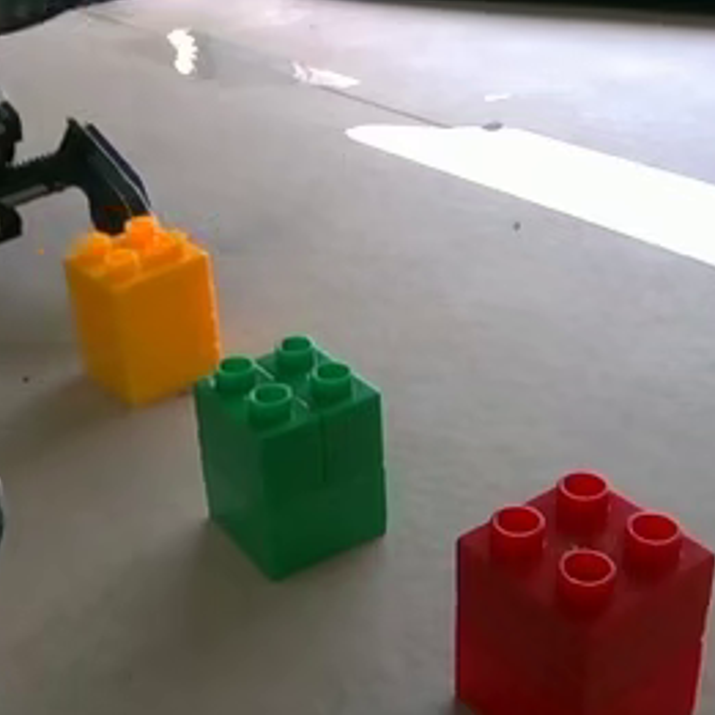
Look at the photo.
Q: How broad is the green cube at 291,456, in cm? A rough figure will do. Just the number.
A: 4
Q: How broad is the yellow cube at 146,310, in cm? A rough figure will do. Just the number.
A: 4
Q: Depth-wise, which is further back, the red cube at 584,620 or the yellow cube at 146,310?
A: yellow cube
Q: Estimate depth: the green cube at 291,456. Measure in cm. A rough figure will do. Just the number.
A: 22
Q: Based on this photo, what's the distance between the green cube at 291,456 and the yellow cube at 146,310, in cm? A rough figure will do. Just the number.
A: 9
